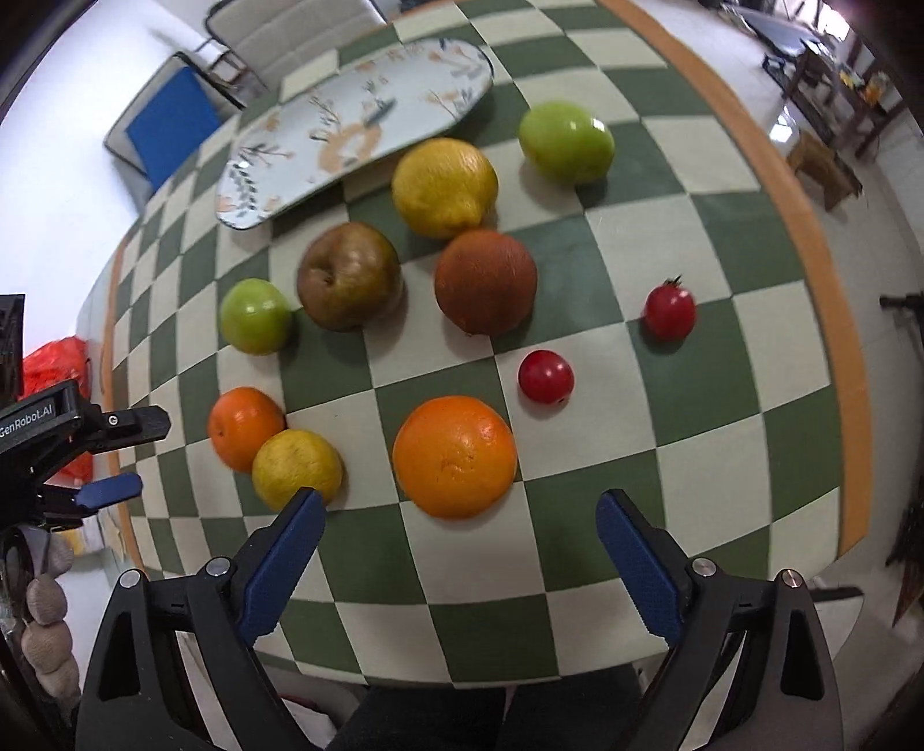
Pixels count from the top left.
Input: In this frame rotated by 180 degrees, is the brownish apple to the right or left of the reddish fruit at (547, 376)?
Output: Right.
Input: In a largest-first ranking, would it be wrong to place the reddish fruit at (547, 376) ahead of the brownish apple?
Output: Yes.
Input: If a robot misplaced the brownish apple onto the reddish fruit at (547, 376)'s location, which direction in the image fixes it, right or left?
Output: Left.
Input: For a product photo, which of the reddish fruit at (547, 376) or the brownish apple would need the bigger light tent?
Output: The brownish apple.
